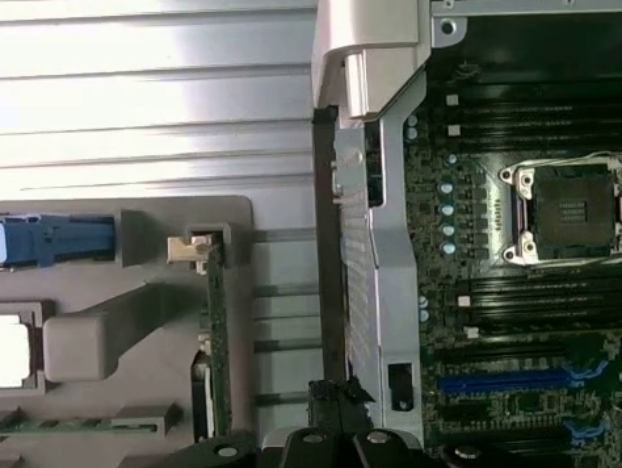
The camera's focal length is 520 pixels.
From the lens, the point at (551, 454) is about 14 inches away.
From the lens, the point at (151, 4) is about 14 inches away.
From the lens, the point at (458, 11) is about 8 inches away.
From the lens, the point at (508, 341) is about 14 inches away.
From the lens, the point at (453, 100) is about 13 inches away.
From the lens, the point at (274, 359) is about 15 inches away.
